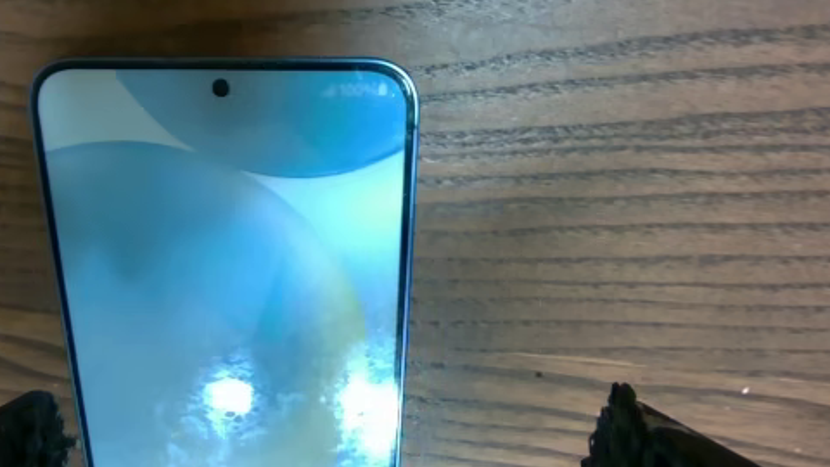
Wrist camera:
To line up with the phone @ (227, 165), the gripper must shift left.
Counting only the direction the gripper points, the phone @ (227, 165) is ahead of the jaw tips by 3.5 cm.
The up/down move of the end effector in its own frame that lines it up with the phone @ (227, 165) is 3.4 cm up.
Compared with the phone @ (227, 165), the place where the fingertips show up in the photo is lower.
